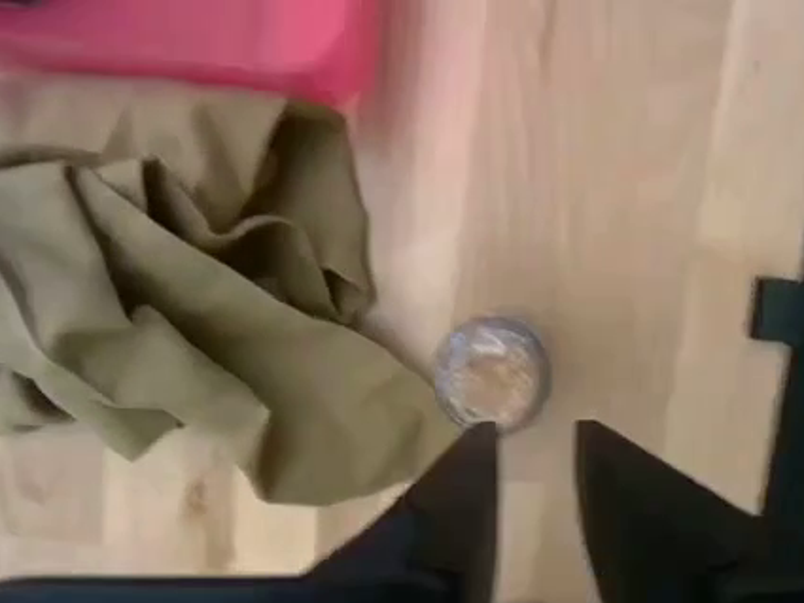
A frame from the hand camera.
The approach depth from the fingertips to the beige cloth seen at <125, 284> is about 8 cm.
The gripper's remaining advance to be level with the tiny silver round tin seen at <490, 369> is 8 cm.
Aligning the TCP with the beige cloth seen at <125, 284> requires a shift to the left.
